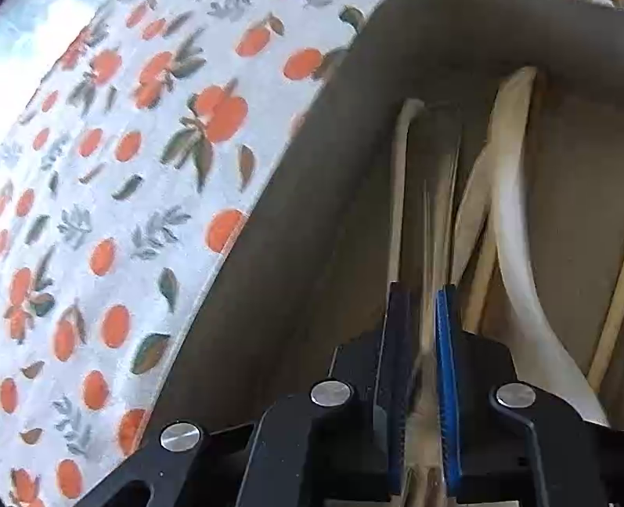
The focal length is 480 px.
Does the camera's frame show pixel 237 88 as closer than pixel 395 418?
No

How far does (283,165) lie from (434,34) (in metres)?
0.084

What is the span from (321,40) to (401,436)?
0.702 ft

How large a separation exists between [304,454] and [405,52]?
153 mm

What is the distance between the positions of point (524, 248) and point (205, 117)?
17.9cm

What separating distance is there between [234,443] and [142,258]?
0.551ft

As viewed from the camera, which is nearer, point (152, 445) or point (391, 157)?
point (152, 445)

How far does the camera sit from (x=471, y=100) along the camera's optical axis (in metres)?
0.188

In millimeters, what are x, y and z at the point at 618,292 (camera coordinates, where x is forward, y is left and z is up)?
(138, -101, -16)

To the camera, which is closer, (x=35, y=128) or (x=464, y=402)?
(x=464, y=402)

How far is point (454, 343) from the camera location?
0.321 feet

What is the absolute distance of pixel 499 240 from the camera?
0.154 m

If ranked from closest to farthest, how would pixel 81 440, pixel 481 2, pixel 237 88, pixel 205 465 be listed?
pixel 205 465, pixel 481 2, pixel 81 440, pixel 237 88

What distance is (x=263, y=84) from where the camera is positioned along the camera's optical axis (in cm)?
24.2

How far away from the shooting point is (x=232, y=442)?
8.4 cm

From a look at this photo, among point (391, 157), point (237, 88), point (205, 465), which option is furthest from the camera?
point (237, 88)

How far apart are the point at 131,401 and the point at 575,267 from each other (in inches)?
7.75

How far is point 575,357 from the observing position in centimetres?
14.1

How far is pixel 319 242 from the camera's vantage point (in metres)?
0.181

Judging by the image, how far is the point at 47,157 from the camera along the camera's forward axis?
0.307 meters

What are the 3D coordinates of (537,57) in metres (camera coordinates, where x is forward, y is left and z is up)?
(0.160, -0.085, 0.075)

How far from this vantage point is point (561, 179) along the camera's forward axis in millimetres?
162

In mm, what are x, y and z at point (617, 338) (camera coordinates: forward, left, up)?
(135, -98, -31)
